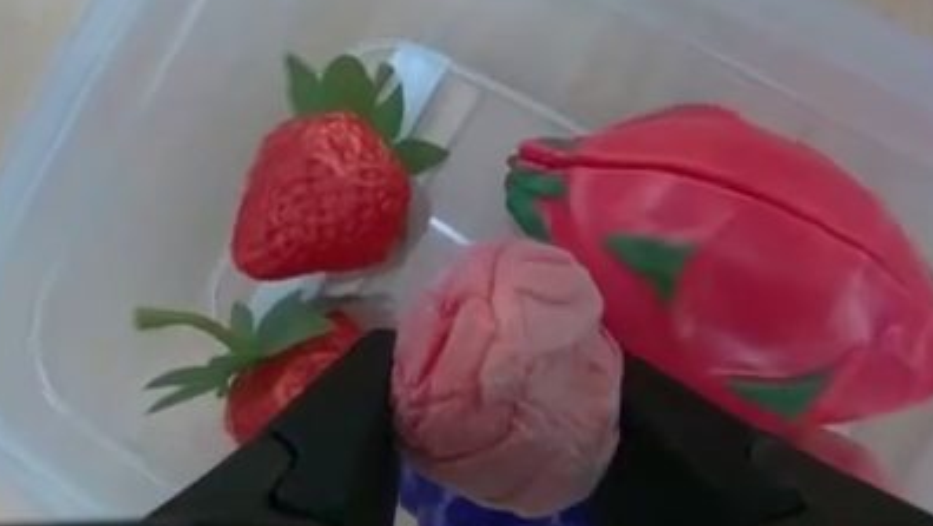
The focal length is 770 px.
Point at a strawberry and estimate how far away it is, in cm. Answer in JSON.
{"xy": [321, 213], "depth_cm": 13.6}
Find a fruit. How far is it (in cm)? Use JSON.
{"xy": [757, 267], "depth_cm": 10.8}
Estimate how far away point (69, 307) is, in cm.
17.1
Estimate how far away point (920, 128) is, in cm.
15.1
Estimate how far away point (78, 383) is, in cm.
17.0
